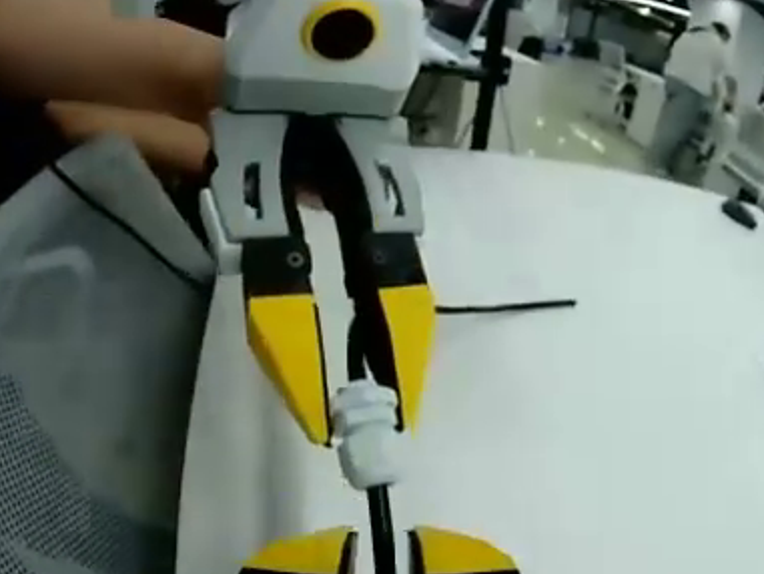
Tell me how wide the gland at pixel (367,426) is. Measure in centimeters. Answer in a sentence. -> From the image, the width of the gland at pixel (367,426) is estimated at 1.9cm.
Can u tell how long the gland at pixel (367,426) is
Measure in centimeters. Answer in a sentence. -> At full length, the gland at pixel (367,426) measures close to 3.2cm.
